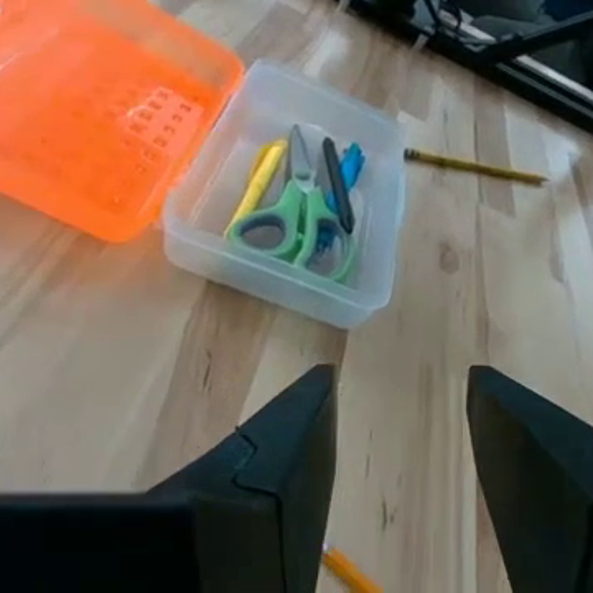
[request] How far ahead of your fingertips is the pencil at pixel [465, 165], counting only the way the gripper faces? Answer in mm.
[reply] 432mm.
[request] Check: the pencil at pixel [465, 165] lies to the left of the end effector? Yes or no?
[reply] No.
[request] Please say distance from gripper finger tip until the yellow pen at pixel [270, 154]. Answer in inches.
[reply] 11.9in.
